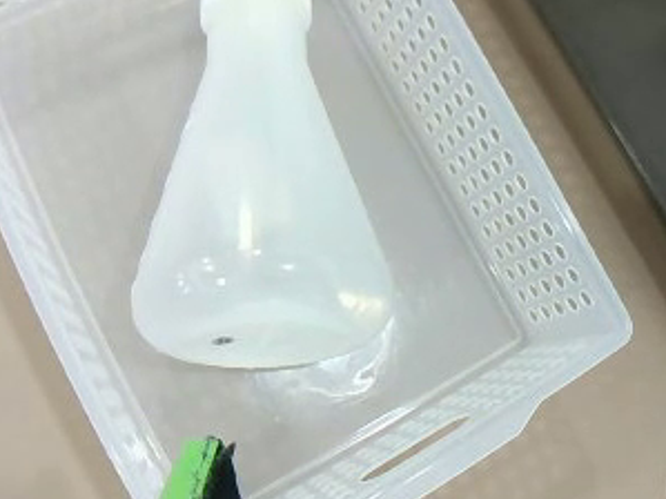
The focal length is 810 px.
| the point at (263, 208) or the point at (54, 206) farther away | point at (54, 206) |
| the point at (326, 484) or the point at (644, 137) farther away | point at (644, 137) |
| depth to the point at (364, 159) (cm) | 40.1 |
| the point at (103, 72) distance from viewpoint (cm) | 38.0 |
